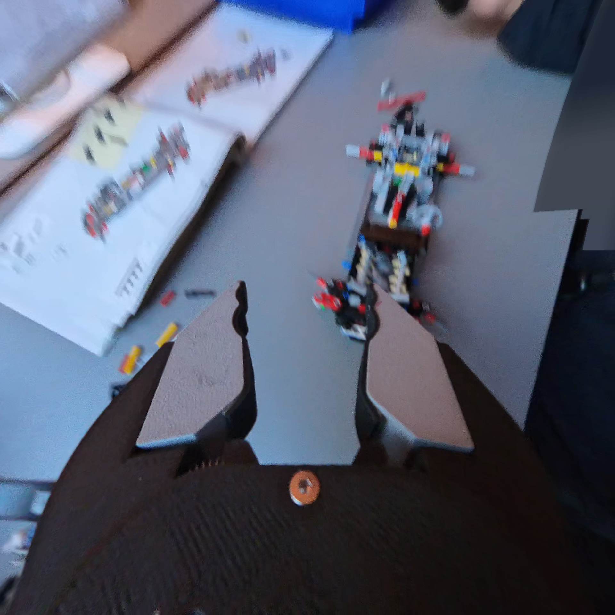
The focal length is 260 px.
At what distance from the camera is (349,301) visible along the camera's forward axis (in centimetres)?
21.5

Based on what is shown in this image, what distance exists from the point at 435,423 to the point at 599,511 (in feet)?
1.126

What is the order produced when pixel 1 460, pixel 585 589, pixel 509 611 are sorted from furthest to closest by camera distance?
1. pixel 1 460
2. pixel 585 589
3. pixel 509 611

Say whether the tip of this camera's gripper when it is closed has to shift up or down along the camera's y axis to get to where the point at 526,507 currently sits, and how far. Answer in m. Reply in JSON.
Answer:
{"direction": "down", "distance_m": 0.054}

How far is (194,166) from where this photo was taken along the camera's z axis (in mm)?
274

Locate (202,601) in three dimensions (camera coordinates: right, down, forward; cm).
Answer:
(-1.5, 4.3, 3.8)

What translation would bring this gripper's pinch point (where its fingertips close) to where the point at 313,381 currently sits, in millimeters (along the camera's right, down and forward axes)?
(5, 78, 67)

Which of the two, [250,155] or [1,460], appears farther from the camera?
[250,155]

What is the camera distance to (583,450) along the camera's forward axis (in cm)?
25.0

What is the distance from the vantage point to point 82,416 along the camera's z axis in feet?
0.711

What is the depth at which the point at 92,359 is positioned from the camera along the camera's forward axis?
0.765ft

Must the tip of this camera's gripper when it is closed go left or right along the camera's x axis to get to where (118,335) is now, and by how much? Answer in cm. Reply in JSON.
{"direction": "left", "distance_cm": 17.6}

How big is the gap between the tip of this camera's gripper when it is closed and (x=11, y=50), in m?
0.395

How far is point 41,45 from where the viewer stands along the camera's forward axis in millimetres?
270

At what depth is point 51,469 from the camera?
20.4cm

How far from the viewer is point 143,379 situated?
0.251 ft

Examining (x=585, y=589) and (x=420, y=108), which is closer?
(x=585, y=589)

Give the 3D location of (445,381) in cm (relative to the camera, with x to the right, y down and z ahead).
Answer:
(4.1, 2.2, 7.6)

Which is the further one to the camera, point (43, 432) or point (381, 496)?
point (43, 432)

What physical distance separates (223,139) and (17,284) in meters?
0.256

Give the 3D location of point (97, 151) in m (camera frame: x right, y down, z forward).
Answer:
(-0.241, -0.178, 0.296)

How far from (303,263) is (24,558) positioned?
30.5 cm

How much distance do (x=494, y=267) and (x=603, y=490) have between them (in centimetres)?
23.0

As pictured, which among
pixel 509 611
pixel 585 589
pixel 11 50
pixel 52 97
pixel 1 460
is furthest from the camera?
pixel 52 97

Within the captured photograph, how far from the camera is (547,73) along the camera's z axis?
335 millimetres

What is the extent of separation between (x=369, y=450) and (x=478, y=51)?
1.760 feet

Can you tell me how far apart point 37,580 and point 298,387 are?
0.181 metres
